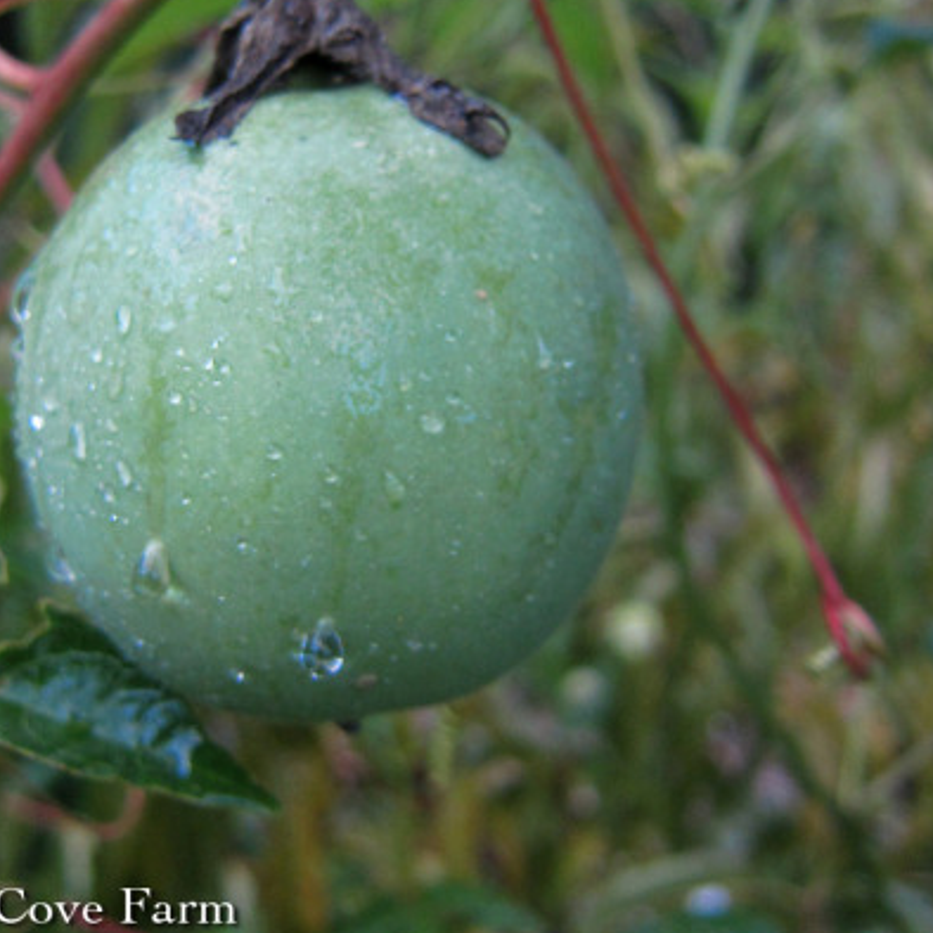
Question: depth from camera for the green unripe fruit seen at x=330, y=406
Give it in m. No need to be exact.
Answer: 0.14

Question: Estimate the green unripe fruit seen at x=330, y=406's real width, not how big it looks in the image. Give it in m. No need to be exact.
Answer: 0.05

